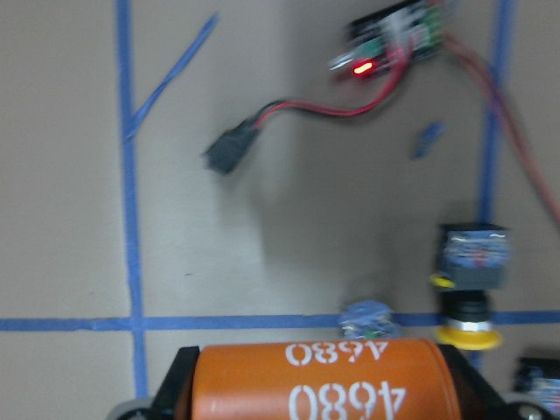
Question: I'm curious how wide the black connector is. (in millimeters) Return JSON.
Answer: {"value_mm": 19}

Question: Give me the longest visible dimension of the black connector. (in millimeters) Return JSON.
Answer: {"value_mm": 38}

Question: What's the camera's distance to the black connector? (in millimeters) Return JSON.
Answer: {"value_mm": 256}

Question: Estimate depth: the orange cylinder. (in millimeters) Return JSON.
Answer: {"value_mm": 123}

Question: Quick check: how far is the black connector located at (232, 144) from the orange cylinder located at (348, 380)? (in millimeters) Return JSON.
Answer: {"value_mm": 171}

